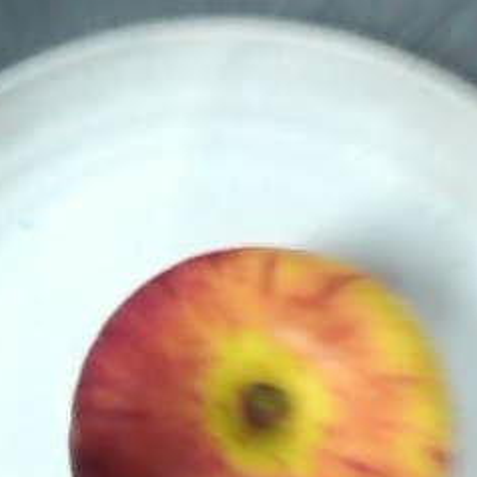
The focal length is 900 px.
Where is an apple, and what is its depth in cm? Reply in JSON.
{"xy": [261, 419], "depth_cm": 14.3}
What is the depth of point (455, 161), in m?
0.202
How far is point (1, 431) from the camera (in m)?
0.214
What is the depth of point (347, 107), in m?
0.207
